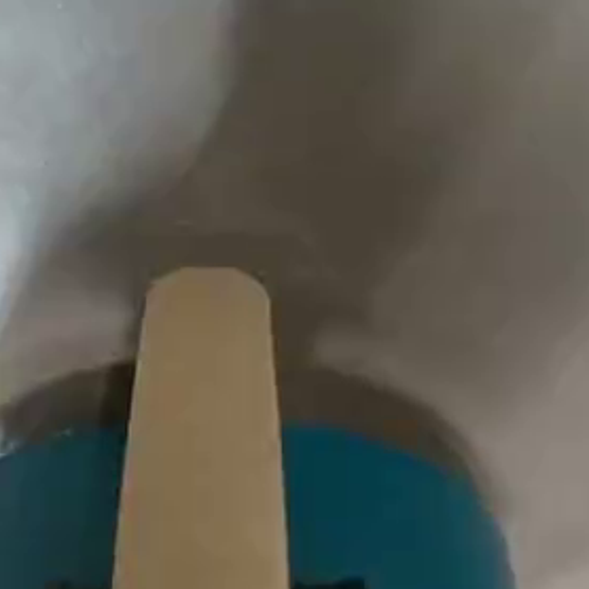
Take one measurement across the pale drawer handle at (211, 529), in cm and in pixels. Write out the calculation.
Actual span ~ 2.8 cm
Endpoints: (118, 528), (285, 530)
Span in pixels = sqrt((285 - 118)**2 + (530 - 528)**2) = 167 px
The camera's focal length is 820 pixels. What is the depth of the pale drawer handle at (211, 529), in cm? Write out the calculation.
Depth = focal length * actual span / span in pixels = 820 * 2.8 / 167 = 13.7 cm
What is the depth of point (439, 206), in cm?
21.7
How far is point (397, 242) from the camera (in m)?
0.23
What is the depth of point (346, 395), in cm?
26.9
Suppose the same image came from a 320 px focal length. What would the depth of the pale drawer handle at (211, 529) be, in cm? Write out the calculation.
Depth = focal length * actual span / span in pixels = 320 * 2.8 / 167 = 5.4 cm
